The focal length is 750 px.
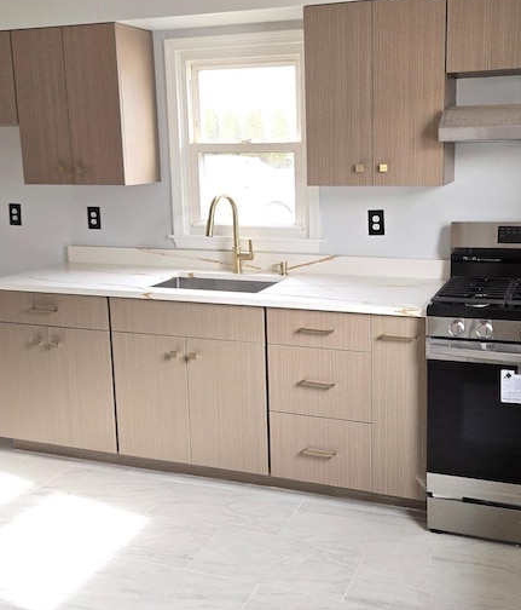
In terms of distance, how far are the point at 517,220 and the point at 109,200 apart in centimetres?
210

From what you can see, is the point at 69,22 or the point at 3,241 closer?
the point at 69,22

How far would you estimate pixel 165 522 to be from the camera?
3.07 m

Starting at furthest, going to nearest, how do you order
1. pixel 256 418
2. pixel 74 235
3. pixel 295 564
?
1. pixel 74 235
2. pixel 256 418
3. pixel 295 564

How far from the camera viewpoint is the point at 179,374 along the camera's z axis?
3.33 meters

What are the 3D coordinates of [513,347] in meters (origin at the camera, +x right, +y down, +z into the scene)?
(0.89, 0.15, 2.61)

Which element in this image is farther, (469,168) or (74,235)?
(74,235)

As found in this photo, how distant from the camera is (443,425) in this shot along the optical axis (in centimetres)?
280

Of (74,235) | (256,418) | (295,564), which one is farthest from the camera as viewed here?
(74,235)

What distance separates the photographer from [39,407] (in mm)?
3693

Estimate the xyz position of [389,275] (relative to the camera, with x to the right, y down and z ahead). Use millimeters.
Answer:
(598, -137, 3428)

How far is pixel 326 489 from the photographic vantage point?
3.21 meters

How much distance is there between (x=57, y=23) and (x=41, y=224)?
1125 mm

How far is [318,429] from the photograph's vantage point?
311cm

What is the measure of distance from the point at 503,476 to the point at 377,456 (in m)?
0.51

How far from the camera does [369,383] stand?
9.75 ft

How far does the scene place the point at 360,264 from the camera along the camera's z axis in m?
3.48

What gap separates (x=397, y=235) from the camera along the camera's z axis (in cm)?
339

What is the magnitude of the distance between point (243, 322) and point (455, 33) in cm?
143

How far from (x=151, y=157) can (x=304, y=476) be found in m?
1.72

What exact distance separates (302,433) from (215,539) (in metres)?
0.54

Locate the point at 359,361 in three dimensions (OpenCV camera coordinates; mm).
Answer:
(395, 223, 2968)

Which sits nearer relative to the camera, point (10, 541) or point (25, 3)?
point (10, 541)
